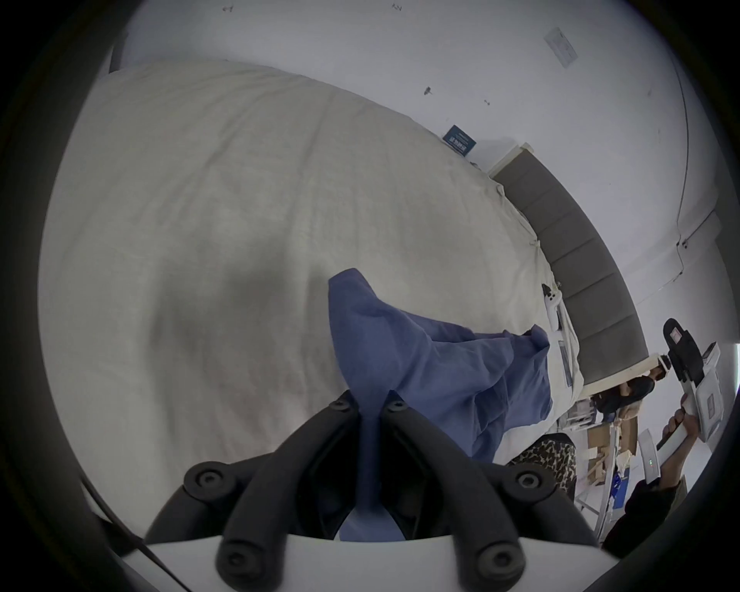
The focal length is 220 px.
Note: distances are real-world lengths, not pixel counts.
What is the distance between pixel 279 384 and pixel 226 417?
0.046 meters

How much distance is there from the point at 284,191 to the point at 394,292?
0.539 ft

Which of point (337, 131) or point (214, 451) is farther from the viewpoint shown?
point (337, 131)

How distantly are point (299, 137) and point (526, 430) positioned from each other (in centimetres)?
62.0

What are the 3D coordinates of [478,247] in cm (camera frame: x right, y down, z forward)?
(22.4, -10.2, 41.0)

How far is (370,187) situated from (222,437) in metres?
0.333

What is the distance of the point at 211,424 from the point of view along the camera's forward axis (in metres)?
0.101

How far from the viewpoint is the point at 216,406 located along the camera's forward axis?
0.355 ft

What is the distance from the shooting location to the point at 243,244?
0.532ft

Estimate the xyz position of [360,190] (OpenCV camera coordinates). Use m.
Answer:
(-0.014, -0.144, 0.276)

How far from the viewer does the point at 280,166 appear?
0.719 ft

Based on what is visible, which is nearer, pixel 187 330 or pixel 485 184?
pixel 187 330

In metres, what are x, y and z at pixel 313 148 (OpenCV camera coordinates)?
(-0.084, -0.218, 0.267)

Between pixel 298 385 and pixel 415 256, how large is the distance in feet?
0.686

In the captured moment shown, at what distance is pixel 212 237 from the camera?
14.9 centimetres

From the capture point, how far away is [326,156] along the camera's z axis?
0.896 feet

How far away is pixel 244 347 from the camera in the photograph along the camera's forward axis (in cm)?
13.5

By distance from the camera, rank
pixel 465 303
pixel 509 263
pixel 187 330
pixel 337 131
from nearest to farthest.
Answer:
pixel 187 330
pixel 465 303
pixel 337 131
pixel 509 263

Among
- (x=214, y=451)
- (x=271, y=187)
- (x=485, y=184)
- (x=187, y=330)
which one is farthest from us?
(x=485, y=184)

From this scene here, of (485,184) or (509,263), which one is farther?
(485,184)

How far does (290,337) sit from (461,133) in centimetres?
123.0

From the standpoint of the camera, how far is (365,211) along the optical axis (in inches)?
10.35

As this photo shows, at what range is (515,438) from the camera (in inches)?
10.11
